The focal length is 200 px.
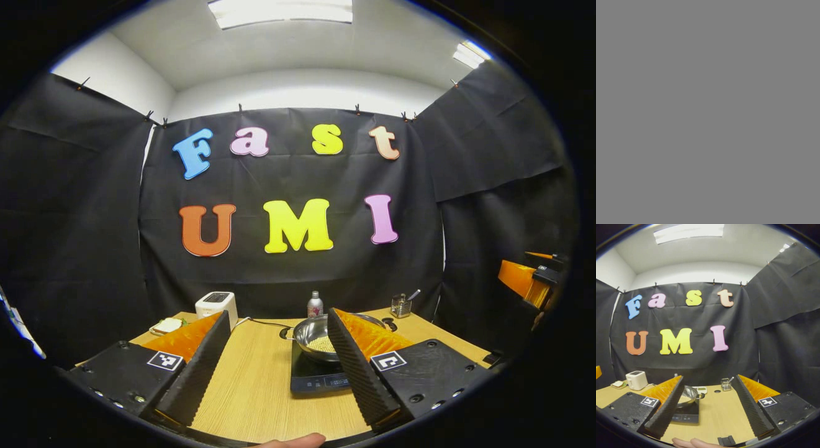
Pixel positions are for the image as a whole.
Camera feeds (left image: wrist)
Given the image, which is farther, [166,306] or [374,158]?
[374,158]

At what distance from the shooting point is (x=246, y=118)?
1048mm

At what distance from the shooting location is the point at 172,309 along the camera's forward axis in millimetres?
814

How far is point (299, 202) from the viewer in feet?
3.32

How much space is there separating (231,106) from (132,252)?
1.31m

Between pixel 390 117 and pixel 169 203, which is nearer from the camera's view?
pixel 169 203

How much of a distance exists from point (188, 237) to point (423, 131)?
1673 millimetres

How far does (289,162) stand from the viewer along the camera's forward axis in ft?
3.38

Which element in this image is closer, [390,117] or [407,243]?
[407,243]

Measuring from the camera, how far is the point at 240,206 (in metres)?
0.98

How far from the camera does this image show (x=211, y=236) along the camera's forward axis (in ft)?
3.07

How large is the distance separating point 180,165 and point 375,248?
3.982 feet

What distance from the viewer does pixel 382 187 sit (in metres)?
1.04

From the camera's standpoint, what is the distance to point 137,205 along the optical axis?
82.4 cm

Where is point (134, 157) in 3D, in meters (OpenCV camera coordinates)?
(-0.929, -0.447, 0.792)

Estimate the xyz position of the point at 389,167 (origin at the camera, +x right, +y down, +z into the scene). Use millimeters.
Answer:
(554, -387, 1062)

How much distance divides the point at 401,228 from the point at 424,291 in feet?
1.39
